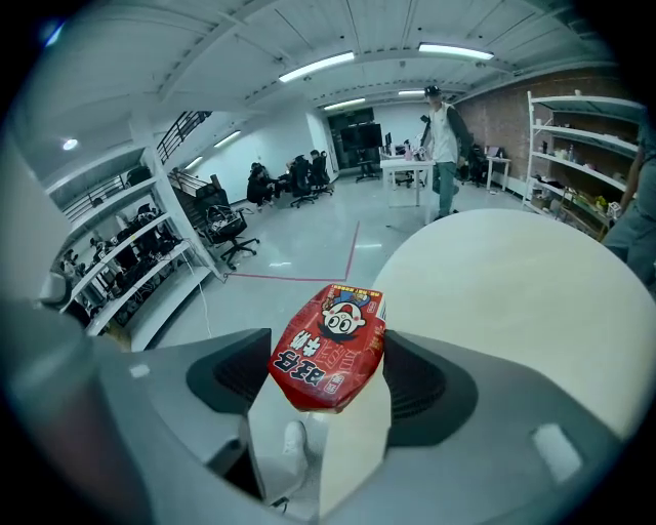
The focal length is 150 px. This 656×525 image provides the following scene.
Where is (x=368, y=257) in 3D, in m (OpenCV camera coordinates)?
(0.385, 0.004, 1.498)

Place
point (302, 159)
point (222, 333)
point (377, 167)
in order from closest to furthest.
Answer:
point (222, 333) → point (302, 159) → point (377, 167)

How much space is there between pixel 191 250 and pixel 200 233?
0.484 metres

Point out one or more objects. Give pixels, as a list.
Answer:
- tabletop (511, 297)
- red snack packet (329, 349)

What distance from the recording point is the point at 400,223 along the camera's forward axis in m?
1.934

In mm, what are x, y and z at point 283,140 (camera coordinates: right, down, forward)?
(-1360, -3443, 3840)

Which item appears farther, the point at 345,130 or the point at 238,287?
the point at 345,130

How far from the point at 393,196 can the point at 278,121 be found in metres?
3.921

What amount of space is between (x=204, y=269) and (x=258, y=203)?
2216mm

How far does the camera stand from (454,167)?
4.340 ft

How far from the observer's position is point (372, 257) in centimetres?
148.5

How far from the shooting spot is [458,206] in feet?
6.604

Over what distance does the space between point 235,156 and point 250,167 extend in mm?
731

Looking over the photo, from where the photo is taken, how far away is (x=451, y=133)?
1.162 m

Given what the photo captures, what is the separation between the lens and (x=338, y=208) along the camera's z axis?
2.917 metres

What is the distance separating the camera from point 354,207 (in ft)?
9.140

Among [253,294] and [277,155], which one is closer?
[253,294]

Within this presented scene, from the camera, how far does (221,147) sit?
4.079m
